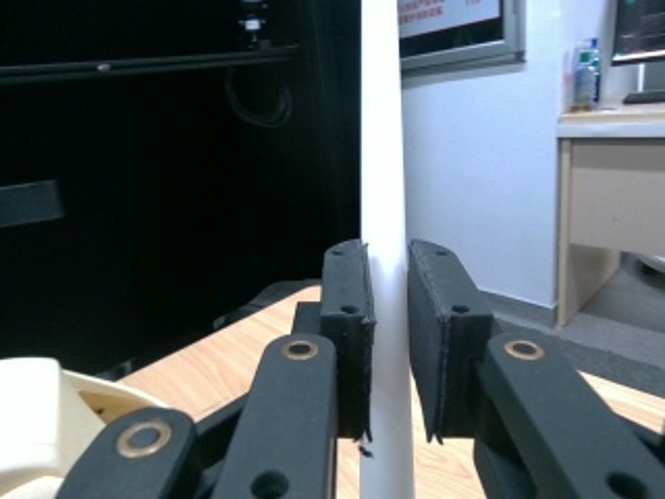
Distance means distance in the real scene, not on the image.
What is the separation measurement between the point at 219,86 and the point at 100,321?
82.2 centimetres

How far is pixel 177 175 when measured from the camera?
144.2cm

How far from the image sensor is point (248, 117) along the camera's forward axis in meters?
1.555

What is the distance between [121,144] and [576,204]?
1.388m

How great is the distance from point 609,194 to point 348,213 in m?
0.850

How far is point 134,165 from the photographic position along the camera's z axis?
135.3 cm

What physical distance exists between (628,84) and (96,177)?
1.820 metres

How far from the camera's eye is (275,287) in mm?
1753

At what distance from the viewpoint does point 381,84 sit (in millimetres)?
108

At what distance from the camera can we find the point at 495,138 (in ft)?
4.858

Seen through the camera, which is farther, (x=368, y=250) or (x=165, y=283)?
(x=165, y=283)

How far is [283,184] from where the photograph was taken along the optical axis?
1.702 m

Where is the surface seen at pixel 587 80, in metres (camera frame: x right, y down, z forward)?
(0.754, -0.501, 1.301)

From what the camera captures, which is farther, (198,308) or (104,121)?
(198,308)

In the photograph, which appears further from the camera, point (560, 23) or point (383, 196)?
point (560, 23)

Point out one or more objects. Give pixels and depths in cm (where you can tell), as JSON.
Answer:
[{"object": "jar", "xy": [3, 423]}, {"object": "white strip", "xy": [383, 156], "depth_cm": 9.8}]

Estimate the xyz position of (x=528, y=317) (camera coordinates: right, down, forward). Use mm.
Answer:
(715, 246, 1615)

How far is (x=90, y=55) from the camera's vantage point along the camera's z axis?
1.220 metres
